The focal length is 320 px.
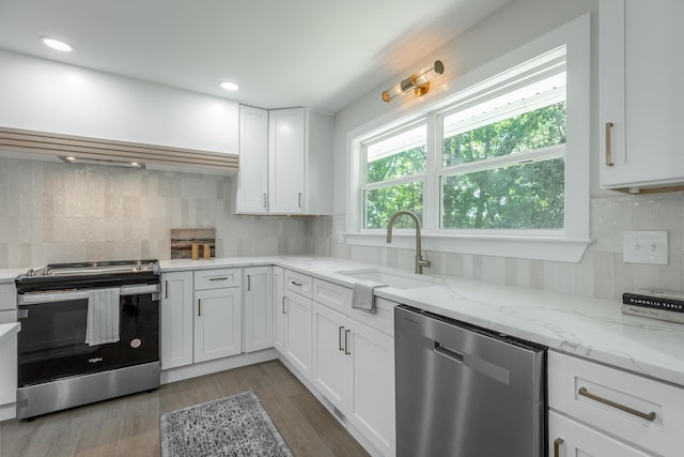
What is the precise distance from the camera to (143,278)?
7.70ft

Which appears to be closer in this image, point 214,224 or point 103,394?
point 103,394

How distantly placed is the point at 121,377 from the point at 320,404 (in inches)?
57.0

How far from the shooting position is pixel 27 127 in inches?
85.7

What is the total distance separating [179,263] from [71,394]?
3.59ft

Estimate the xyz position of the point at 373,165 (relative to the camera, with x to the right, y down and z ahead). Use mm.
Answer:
(290, -581, 2924)

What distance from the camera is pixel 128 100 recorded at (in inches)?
98.7

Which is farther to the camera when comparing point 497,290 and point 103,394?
point 103,394

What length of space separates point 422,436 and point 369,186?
6.64 feet

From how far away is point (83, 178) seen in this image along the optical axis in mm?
2662

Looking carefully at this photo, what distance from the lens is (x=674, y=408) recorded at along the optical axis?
27.2 inches

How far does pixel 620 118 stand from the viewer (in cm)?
106

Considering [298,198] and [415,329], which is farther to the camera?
[298,198]

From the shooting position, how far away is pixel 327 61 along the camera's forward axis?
2258mm

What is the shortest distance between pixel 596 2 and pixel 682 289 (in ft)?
3.89

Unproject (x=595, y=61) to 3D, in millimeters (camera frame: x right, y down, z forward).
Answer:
(1067, -701, 1335)

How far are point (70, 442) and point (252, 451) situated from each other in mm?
1082

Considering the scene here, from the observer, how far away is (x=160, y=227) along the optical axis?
296 cm

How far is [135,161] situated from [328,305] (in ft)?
6.32

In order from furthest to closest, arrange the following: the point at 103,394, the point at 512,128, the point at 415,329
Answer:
the point at 103,394, the point at 512,128, the point at 415,329

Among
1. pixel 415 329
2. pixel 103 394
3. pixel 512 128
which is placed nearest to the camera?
pixel 415 329

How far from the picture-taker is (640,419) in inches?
29.2

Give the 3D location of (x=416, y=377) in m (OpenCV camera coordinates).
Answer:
(0.31, 0.62, 1.32)
